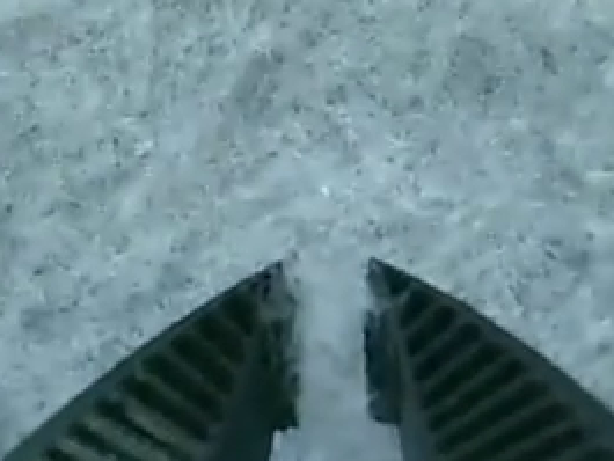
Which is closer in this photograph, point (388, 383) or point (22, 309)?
point (388, 383)

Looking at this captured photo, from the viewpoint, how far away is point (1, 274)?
0.501ft

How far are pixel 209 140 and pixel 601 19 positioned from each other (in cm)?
5.4

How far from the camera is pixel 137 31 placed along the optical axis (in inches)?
5.66

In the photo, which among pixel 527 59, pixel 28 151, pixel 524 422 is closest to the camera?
pixel 524 422

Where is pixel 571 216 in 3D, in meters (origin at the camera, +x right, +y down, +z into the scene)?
(0.032, -0.002, 0.128)

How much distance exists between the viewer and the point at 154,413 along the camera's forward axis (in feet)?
0.339

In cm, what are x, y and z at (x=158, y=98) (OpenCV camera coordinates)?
(-2.0, -1.8, 14.3)

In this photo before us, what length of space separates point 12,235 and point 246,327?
5.0 centimetres

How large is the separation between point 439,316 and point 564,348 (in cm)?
2.1

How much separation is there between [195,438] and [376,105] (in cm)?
5.2

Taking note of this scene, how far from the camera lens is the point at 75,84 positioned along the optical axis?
147mm

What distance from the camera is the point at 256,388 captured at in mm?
112

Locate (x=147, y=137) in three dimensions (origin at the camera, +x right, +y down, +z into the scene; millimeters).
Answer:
(-22, -13, 144)

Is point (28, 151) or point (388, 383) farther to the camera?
point (28, 151)

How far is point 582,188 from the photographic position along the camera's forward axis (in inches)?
5.01

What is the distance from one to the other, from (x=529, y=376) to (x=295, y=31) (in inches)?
2.20

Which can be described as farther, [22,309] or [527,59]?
[22,309]

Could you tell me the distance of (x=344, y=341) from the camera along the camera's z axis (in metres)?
0.138

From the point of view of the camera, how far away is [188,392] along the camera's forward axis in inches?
4.24

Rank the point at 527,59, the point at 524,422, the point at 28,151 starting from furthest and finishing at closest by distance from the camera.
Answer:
the point at 28,151 → the point at 527,59 → the point at 524,422

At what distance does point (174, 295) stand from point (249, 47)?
0.035 metres

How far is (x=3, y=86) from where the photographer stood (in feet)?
0.493
